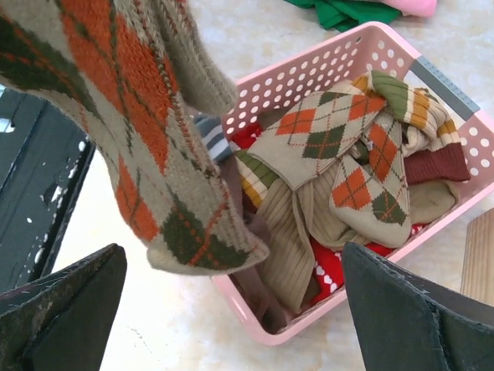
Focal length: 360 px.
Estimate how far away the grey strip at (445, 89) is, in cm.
35.1
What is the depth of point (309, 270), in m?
0.32
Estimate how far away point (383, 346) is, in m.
0.11
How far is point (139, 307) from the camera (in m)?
0.33
